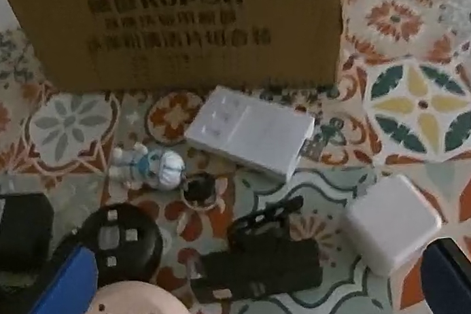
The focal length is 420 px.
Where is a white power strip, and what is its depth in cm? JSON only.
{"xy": [264, 135], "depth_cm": 27.0}
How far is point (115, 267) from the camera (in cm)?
21.5
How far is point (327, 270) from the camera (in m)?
0.229
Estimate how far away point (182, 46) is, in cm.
27.9
